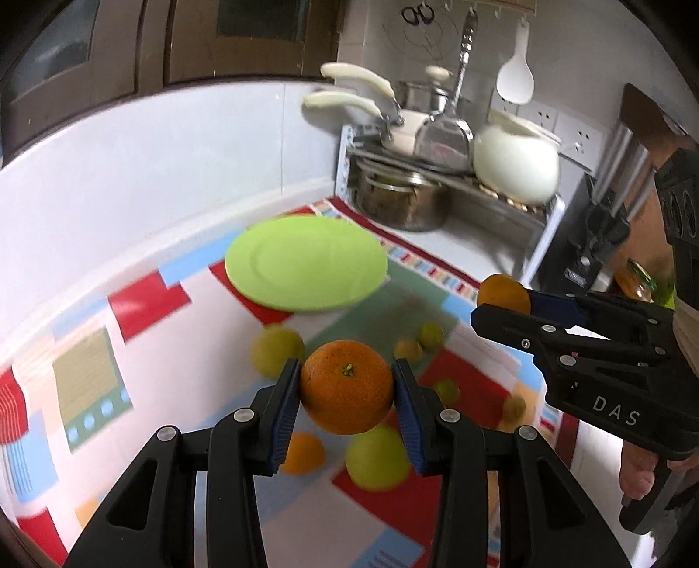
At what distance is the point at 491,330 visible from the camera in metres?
0.12

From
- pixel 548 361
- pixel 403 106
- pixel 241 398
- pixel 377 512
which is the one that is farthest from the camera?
pixel 403 106

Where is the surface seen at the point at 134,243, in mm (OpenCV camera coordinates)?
(-285, -72, 273)

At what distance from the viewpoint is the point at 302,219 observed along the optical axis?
431mm

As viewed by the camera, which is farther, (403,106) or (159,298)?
(403,106)

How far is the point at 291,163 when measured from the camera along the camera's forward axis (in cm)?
42.6

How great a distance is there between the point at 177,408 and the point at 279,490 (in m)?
0.12

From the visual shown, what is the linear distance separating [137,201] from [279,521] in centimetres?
37.6

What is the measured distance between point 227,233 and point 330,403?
1.198 feet

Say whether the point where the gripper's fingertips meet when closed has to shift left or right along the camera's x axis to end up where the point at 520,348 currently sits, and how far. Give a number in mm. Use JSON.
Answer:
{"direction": "right", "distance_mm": 83}

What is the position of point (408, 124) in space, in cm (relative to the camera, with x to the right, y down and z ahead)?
(10.4, -28.9, 37.6)

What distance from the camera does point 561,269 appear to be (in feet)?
1.09

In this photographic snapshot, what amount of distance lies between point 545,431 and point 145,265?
530 millimetres

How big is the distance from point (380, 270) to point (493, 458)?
300mm

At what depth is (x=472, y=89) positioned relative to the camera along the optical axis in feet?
1.33

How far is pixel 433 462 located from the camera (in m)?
0.06

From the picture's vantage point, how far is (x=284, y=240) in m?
0.40

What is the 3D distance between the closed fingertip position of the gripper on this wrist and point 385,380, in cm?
3.3

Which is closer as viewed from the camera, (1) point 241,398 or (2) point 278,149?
(1) point 241,398

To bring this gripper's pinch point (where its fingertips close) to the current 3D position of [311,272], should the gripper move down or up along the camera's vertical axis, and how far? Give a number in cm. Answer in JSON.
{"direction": "up", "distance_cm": 6.6}

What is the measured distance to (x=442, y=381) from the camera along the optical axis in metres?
0.23

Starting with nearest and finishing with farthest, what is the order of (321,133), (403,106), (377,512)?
(377,512), (403,106), (321,133)

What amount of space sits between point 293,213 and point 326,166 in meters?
0.13

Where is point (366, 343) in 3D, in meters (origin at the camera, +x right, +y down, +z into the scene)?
(0.021, 0.050, 0.281)

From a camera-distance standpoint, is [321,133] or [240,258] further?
[321,133]

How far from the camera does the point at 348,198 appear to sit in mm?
532

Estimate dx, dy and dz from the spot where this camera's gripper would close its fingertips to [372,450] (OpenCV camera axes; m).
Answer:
(0.018, 0.068, 0.027)
